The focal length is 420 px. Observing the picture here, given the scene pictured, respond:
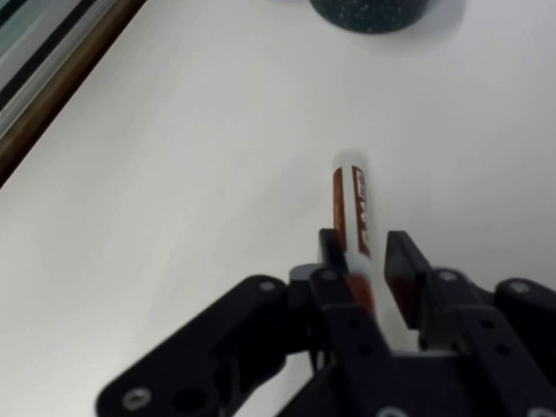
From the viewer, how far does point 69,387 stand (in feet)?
0.66

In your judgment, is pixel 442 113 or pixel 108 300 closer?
pixel 108 300

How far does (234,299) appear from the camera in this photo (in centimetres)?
11.4

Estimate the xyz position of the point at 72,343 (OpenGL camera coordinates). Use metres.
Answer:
(-0.101, -0.066, -0.211)

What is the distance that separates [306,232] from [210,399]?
0.523 feet

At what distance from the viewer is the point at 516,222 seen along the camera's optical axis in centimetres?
24.2

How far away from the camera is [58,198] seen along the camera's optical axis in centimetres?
24.4

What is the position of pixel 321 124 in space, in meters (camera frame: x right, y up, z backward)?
(0.028, 0.054, -0.272)

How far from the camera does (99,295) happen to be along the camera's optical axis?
0.22 m

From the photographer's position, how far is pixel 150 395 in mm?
82

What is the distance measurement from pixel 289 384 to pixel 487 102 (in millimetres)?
219

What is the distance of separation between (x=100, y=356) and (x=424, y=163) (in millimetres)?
208

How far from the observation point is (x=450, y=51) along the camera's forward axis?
30.0 cm

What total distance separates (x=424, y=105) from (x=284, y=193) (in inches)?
4.42

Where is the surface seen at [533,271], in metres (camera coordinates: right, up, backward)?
(0.139, -0.034, -0.229)

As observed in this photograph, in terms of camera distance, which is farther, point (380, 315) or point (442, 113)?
point (442, 113)

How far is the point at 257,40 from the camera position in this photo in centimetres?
30.4

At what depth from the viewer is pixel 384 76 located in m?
0.29

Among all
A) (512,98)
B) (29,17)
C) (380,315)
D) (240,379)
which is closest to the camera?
(240,379)

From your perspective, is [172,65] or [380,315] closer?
[380,315]

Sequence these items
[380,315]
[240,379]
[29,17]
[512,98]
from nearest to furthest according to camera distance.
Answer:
[240,379]
[380,315]
[29,17]
[512,98]

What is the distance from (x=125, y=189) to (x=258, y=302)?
0.16m

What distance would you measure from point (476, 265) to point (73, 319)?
8.40 inches
